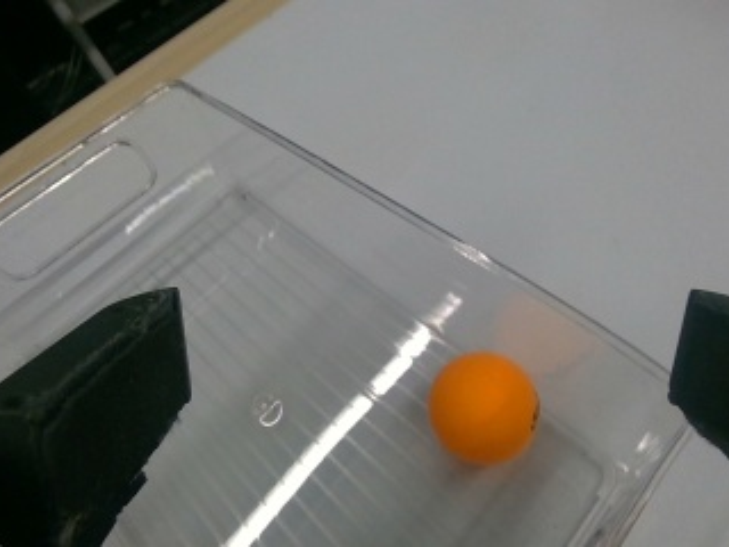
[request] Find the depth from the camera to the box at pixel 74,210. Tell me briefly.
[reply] Close to 31.6 centimetres.
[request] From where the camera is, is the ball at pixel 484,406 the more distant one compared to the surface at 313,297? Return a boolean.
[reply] false
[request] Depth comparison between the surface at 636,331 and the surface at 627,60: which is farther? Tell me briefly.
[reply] The surface at 627,60 is more distant.
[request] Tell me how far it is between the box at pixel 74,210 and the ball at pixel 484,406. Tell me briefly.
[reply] Somewhere around 28.1 centimetres.
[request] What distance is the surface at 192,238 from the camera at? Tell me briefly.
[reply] 29.4 centimetres from the camera.
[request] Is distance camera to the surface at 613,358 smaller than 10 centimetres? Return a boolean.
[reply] false
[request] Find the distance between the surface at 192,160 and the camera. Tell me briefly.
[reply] Around 33.2 centimetres.
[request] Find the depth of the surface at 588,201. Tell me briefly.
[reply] I'd estimate 25.6 centimetres.
